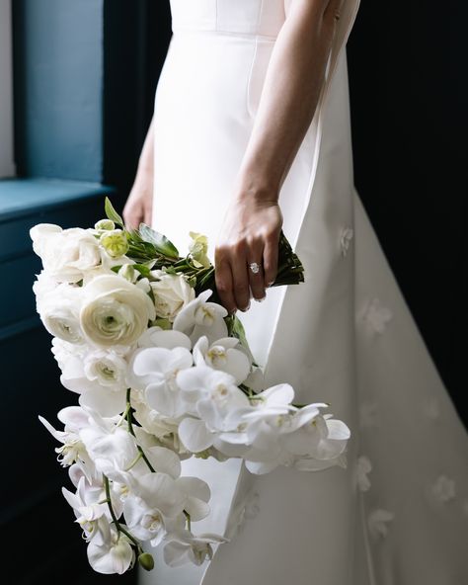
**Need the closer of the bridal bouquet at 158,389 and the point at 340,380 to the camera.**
Looking at the bridal bouquet at 158,389 and the point at 340,380, the camera sits closer to the bridal bouquet at 158,389.

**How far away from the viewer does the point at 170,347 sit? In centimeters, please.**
Relative to the camera, the point at 170,347 sits at a depth of 141.4 centimeters.

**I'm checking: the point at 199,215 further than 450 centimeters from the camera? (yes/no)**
No

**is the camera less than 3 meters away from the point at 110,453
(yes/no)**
Yes

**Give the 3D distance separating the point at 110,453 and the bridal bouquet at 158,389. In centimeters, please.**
The Euclidean distance from the point at 110,453 to the bridal bouquet at 158,389 measures 12.0 centimeters.

